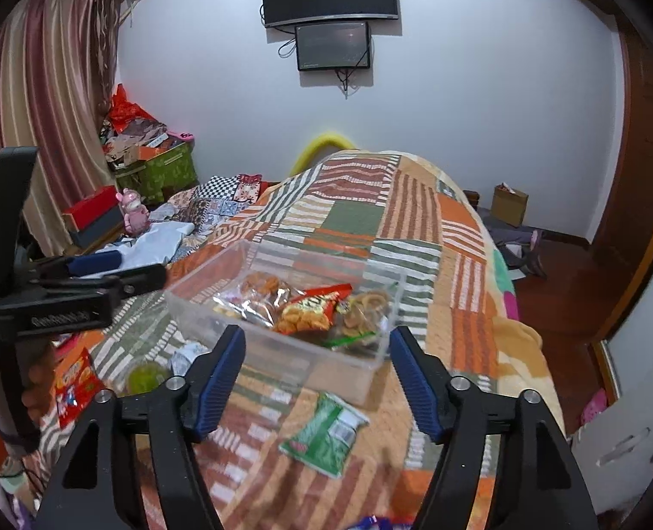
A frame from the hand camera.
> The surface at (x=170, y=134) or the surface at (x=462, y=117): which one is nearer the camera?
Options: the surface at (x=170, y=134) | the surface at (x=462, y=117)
the surface at (x=462, y=117)
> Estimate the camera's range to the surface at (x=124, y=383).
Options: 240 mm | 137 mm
240 mm
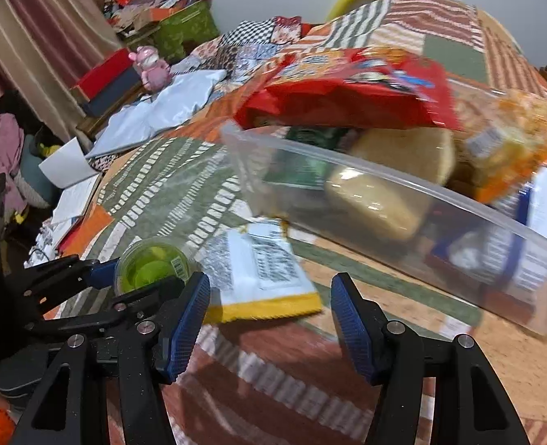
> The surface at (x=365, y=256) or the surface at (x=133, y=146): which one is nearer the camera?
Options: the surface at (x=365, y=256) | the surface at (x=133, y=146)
the surface at (x=365, y=256)
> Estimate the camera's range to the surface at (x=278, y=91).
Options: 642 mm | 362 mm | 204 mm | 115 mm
115 mm
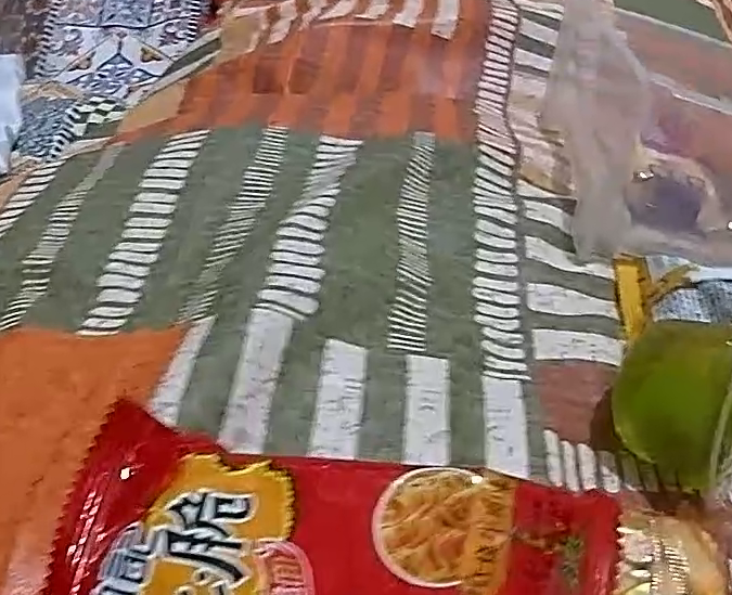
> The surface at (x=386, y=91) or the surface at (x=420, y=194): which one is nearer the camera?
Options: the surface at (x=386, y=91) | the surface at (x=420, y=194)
the surface at (x=420, y=194)
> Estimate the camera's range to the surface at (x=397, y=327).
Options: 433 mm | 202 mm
202 mm
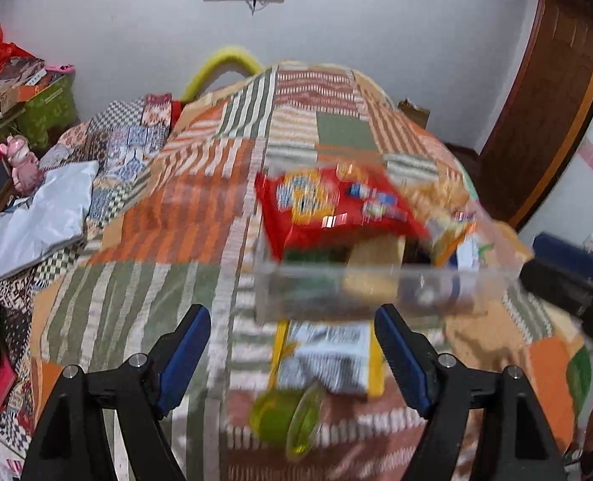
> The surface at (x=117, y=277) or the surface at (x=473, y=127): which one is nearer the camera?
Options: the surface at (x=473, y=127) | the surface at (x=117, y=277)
the surface at (x=117, y=277)
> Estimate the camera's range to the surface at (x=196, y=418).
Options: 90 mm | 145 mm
145 mm
